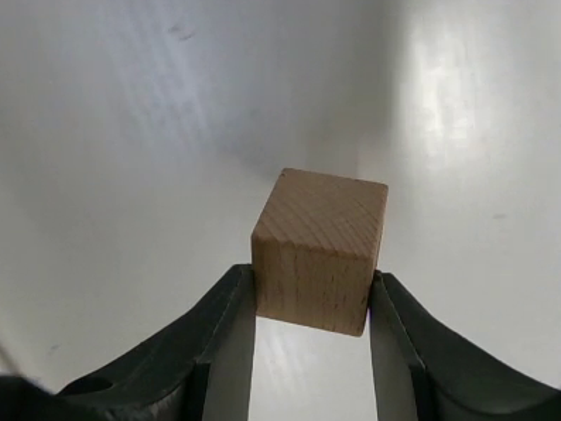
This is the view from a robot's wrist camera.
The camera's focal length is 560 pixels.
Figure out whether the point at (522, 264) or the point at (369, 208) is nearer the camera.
point at (369, 208)
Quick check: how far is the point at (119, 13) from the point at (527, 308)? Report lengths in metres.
0.168
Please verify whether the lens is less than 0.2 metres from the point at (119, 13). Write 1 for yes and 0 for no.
1
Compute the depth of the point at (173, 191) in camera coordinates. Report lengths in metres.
0.186
